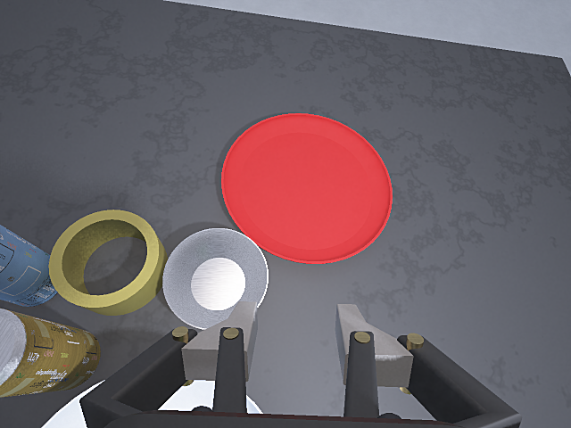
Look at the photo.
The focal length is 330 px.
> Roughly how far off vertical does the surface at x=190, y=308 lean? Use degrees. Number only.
40
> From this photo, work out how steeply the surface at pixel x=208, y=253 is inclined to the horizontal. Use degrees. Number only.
47
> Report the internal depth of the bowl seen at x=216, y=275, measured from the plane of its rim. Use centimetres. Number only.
3.1
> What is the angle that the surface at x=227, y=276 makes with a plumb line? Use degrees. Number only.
90
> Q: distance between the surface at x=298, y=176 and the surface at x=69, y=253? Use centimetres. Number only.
26.9
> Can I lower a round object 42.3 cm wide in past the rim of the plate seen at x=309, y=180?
No.
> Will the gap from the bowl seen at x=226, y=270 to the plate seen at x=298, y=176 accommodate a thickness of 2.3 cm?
No.
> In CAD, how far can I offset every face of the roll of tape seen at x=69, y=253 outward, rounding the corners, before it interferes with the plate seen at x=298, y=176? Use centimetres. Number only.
8.1
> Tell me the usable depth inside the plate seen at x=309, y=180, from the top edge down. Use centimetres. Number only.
1.5
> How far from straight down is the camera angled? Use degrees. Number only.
26
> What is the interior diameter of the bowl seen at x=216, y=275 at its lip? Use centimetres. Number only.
10.3
